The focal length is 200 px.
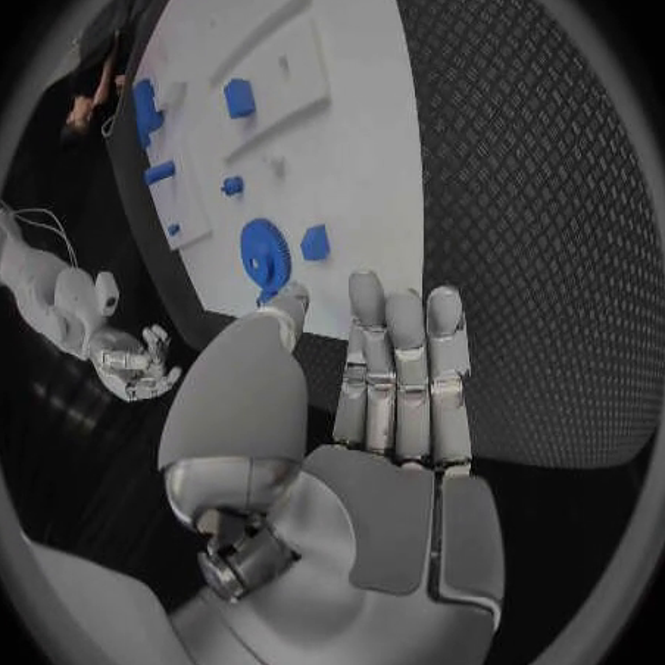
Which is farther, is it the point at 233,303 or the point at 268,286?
the point at 233,303

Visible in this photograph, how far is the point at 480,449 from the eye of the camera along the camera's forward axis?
19.7 centimetres

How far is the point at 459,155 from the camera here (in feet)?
0.289

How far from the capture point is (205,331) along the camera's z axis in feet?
1.345

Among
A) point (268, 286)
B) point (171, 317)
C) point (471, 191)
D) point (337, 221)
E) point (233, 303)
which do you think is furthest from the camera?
point (171, 317)

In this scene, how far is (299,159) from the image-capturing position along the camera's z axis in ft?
0.423

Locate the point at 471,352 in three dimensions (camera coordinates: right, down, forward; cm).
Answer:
(11.4, 1.3, 14.3)

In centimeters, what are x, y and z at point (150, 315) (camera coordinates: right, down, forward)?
(-56.7, -4.3, 47.3)

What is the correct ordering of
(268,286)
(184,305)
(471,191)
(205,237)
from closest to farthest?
1. (471,191)
2. (268,286)
3. (205,237)
4. (184,305)

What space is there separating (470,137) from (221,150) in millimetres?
199

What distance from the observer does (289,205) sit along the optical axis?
15.4 centimetres

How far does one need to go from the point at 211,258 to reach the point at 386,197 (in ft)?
0.793

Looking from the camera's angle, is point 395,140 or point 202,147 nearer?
point 395,140

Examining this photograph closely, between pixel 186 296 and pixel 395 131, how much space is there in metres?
0.458

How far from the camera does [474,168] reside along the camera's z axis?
87 mm

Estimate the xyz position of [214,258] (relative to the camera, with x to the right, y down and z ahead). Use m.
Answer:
(-0.163, -0.083, 0.243)

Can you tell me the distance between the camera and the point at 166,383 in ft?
0.774

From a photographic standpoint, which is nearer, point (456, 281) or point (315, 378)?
point (456, 281)

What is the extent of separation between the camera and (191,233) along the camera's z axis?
220 millimetres

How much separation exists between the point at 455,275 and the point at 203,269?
32.8 centimetres

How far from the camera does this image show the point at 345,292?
0.175 meters

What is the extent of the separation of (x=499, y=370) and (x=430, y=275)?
96 millimetres

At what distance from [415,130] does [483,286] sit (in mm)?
95
